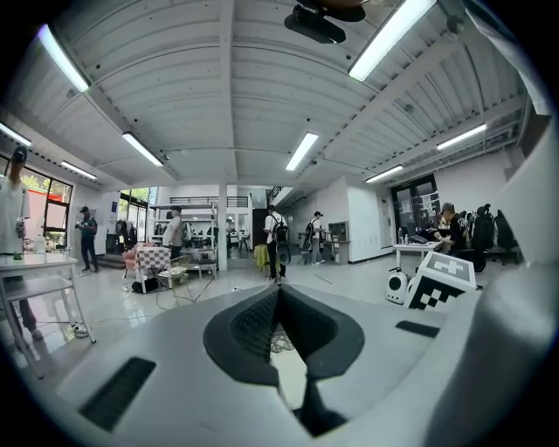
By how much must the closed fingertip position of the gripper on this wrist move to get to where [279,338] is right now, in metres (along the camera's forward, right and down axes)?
(0.291, -0.005, 0.387)

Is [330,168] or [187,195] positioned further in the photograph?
[187,195]

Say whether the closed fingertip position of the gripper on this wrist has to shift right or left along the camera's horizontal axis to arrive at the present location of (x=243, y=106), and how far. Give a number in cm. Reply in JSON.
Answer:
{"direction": "left", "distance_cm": 53.3}

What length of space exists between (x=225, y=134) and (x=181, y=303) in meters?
3.000

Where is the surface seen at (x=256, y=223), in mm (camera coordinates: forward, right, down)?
(5262, -888, 79)

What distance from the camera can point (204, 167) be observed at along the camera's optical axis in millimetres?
3163

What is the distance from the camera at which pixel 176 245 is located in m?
2.385

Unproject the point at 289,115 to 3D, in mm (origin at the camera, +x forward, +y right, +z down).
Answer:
(1805, 184, -1744)

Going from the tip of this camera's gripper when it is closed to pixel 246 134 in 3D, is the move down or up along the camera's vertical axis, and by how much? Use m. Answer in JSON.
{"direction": "up", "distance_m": 1.721}

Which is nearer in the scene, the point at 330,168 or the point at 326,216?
the point at 330,168

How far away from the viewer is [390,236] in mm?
4091

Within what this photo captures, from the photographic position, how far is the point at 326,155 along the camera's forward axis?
271.6 cm

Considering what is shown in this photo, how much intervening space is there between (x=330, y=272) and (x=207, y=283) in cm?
281.8

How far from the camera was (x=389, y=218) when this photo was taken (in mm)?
4146

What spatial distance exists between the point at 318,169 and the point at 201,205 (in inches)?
137.35

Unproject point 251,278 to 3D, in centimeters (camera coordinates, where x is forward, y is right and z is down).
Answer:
(280.6, -61.5, 129.1)

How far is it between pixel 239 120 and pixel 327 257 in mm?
4500

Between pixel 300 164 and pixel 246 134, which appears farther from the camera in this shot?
pixel 300 164

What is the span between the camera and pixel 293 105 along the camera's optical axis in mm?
1591

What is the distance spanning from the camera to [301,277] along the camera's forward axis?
2.824 meters

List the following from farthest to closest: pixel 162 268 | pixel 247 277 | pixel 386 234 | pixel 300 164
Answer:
pixel 386 234 → pixel 300 164 → pixel 247 277 → pixel 162 268

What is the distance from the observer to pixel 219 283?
248.7 cm

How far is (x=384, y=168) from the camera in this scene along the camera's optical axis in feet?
10.176

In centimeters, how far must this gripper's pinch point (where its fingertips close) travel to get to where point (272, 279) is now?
278.6

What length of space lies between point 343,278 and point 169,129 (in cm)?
450.7

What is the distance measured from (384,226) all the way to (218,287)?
214.19 inches

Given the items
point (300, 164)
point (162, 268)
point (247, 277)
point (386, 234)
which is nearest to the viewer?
point (162, 268)
